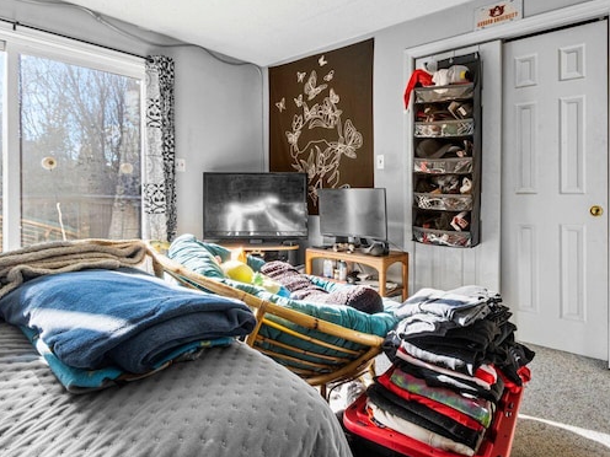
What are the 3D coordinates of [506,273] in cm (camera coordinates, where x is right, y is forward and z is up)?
(140, 269, -31)

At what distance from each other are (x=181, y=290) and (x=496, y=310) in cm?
93

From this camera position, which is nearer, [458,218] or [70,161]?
[458,218]

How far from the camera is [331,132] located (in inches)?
142

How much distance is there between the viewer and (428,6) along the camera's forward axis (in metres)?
2.77

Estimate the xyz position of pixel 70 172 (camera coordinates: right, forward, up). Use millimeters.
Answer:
(-1738, 3145, 421)

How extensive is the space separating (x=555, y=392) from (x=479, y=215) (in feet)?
3.82

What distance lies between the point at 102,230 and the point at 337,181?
196 cm

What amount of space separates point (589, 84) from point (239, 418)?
2725 mm

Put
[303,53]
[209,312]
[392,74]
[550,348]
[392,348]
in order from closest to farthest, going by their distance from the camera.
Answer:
[209,312], [392,348], [550,348], [392,74], [303,53]

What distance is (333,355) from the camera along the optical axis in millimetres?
1382

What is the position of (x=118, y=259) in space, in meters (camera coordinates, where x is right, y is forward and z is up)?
(-0.56, 1.28, -0.09)

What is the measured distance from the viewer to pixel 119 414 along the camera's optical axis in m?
0.60

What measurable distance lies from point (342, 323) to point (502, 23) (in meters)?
2.37

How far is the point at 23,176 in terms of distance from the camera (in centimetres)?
291

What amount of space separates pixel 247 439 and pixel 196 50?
12.2 ft

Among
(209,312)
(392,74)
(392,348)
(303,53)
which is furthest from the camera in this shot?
(303,53)

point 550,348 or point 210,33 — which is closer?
point 550,348

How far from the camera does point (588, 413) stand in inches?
70.0

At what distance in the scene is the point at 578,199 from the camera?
2.36 meters

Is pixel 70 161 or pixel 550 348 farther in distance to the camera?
pixel 70 161

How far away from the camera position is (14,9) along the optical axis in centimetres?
271

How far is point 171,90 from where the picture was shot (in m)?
3.45
